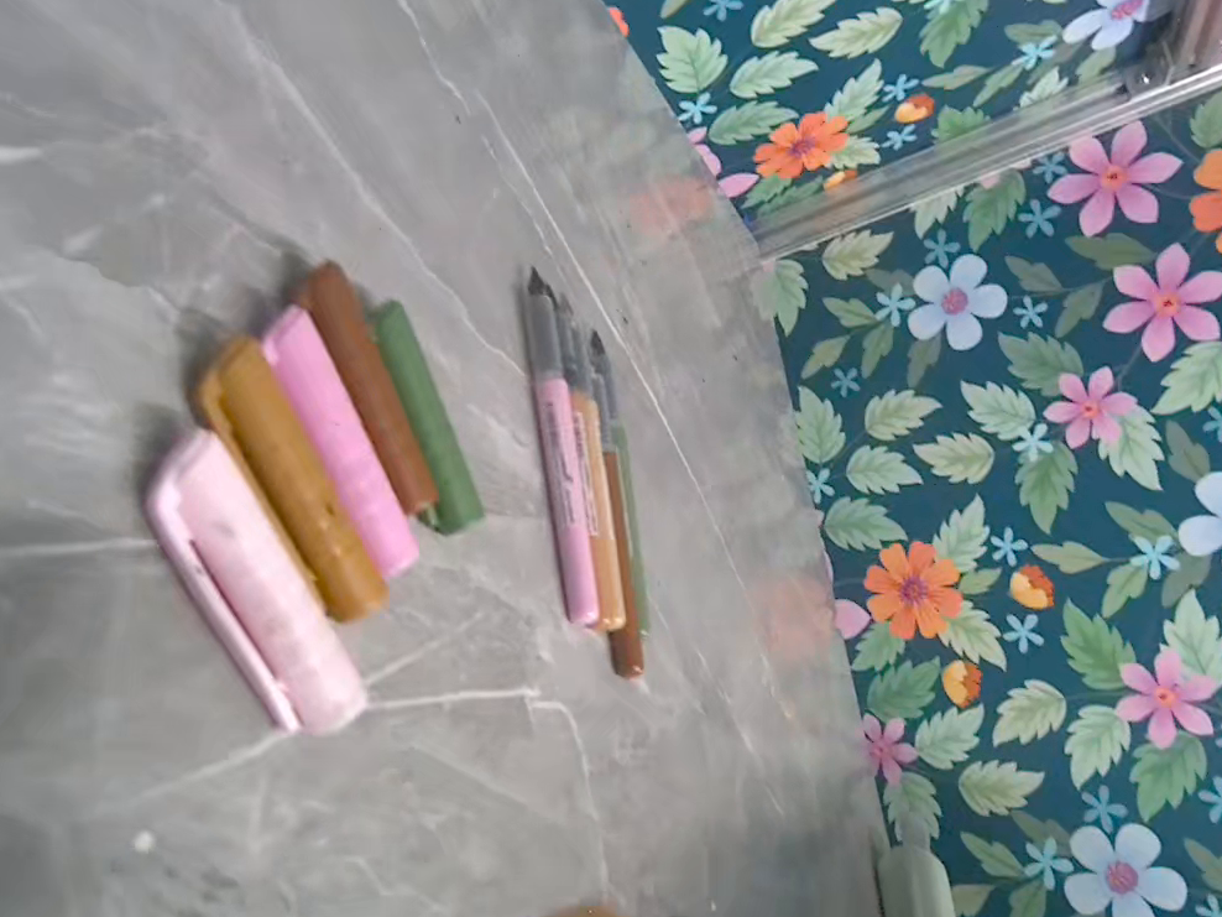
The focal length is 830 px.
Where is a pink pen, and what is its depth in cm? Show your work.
Location: (553, 405)
Endpoints: (534, 272), (588, 626)
Size in pixels = √((588 - 534)² + (626 - 272)²) = 358 px
Actual size ≈ 12.3 cm
Depth = focal length × actual size / size in pixels = 830 × 12.3 / 358 = 28.5 cm
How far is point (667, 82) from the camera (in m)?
0.651
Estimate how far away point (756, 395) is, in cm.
65.6
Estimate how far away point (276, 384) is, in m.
0.166
